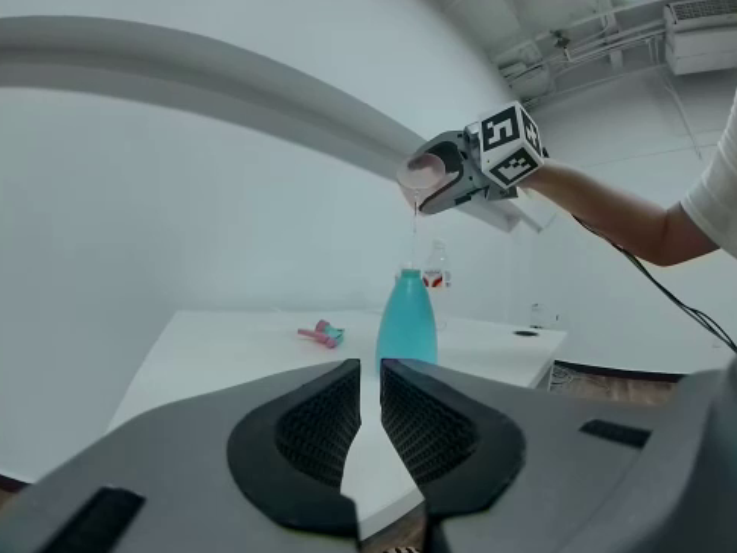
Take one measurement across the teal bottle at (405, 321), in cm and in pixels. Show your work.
True size ≈ 5.9 cm
Edges: (382, 321), (433, 321)
Apparent size = 433 − 382 = 51 px
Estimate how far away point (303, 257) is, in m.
0.72
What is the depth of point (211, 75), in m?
0.54
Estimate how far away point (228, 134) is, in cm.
59.1
